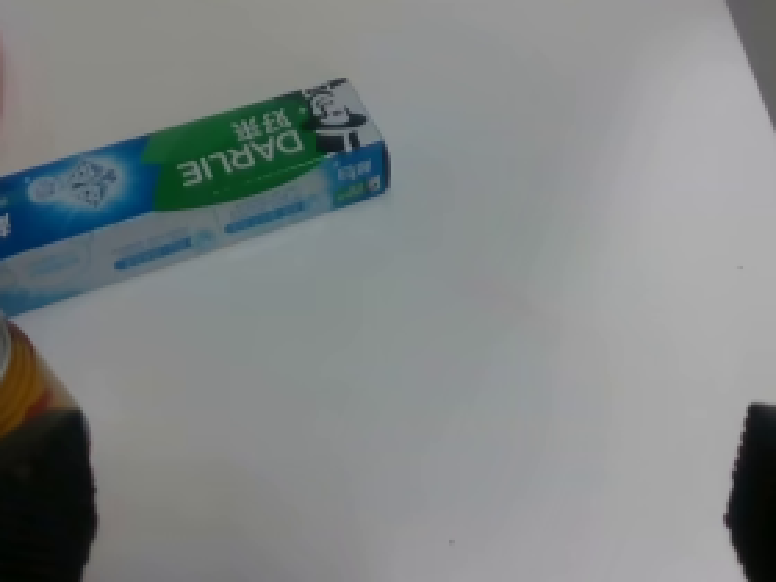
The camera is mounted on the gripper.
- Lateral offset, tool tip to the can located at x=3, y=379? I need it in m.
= 0.151 left
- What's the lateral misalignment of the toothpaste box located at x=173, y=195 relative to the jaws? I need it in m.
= 0.114 left
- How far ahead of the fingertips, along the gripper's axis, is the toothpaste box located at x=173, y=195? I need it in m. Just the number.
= 0.312
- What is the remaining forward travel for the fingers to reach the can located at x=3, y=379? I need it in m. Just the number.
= 0.181
